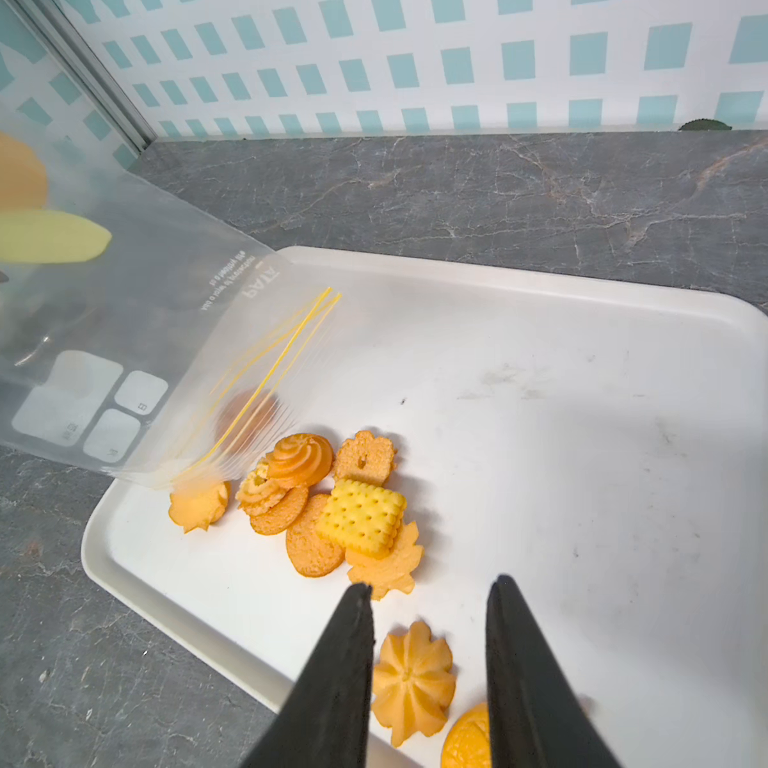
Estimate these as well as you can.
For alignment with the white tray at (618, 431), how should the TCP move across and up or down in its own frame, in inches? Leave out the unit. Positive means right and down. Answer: (4.3, 1.9)
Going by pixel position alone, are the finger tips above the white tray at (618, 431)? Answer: no
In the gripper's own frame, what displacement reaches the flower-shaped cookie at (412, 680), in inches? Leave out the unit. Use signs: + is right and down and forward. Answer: (-0.2, 4.7, 2.2)
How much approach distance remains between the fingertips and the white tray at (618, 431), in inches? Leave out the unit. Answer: 5.5
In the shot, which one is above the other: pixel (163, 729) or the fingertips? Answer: the fingertips
